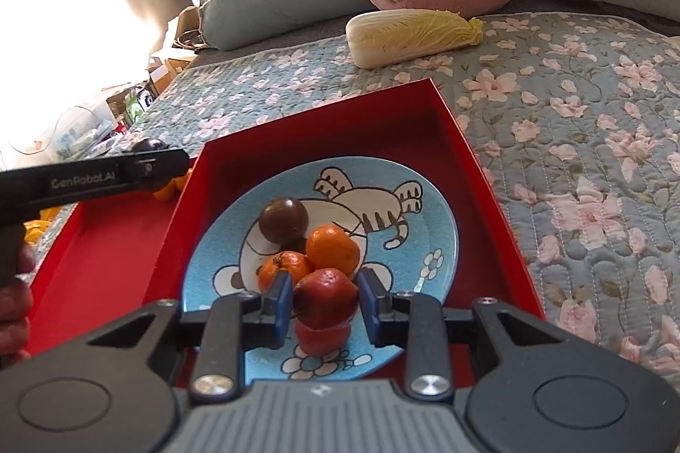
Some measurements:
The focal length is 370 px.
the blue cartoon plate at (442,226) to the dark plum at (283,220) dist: 12.1cm
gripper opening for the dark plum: 4.0cm
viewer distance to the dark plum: 28.9cm
